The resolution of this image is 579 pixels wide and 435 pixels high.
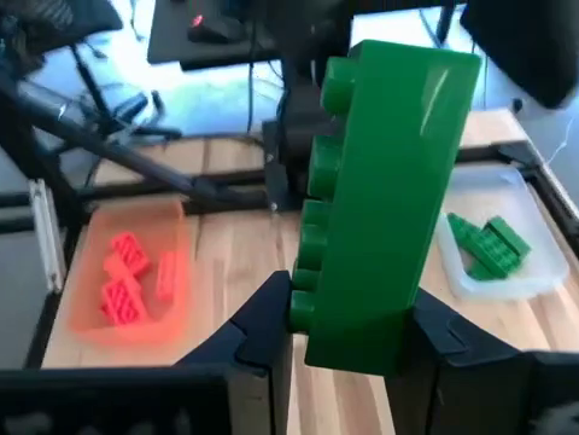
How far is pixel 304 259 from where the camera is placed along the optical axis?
0.271 ft

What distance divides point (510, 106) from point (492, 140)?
1726mm

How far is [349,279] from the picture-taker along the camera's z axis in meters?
0.08

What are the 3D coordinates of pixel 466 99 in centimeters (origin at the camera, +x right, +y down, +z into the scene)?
(3.0, -2.0, 6.6)

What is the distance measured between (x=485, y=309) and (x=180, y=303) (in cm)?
39.3

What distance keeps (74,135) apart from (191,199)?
7.30 inches

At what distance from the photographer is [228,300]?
20.88 inches

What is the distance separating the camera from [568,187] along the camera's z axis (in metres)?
1.80

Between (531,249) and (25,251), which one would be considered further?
(25,251)

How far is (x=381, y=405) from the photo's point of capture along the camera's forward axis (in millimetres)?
442

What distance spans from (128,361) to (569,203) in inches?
25.87

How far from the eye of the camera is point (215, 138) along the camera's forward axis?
0.73m

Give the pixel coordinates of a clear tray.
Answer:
(499, 247)

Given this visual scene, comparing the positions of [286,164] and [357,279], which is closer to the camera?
[357,279]

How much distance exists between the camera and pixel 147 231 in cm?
58.5

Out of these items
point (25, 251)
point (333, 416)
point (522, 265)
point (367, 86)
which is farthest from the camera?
point (25, 251)

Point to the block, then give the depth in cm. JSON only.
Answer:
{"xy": [384, 192], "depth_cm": 7.4}

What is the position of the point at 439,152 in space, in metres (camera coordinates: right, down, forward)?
(0.027, -0.012, 0.070)

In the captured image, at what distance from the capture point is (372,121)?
0.233 feet
